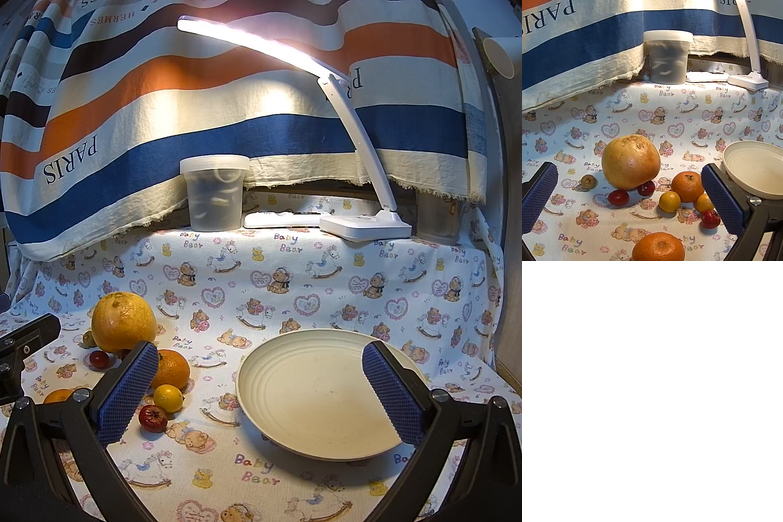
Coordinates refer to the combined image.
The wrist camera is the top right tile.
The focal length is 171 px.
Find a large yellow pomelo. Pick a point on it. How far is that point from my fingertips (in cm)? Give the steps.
Where the fingertips would meet: at (627, 158), depth: about 13.1 cm
Large yellow pomelo: at (630, 162), depth: about 20.8 cm
Forward = object depth - fingertip depth = 20.8 - 13.1 = 7.7 cm
Right of the fingertips: about 0.4 cm
Down from the fingertips: about 2.5 cm
Distance = sqrt(forward^2 + right^2 + down^2) = sqrt(7.7^2 + 0.4^2 + 2.5^2) = 8.1 cm
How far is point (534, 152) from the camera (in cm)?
32.1
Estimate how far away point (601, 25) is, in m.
0.250
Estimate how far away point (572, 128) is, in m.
0.328
